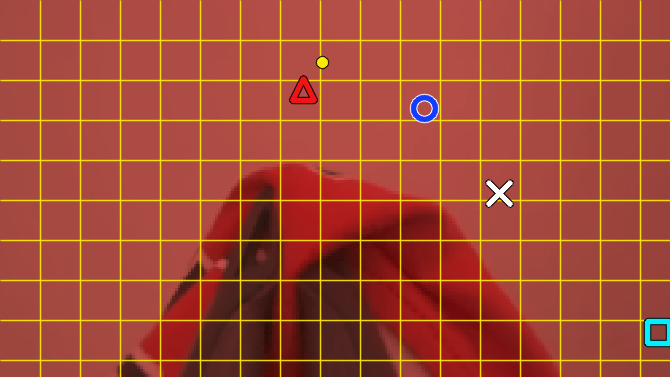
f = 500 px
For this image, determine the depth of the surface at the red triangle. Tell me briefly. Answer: It's about 0.496 m away.
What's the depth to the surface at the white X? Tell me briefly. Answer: Looks like 0.557 m.
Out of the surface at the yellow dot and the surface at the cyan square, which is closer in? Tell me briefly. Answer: Pretty sure it's the surface at the yellow dot.
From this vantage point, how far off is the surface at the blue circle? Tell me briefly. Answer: Somewhere near 0.536 m.
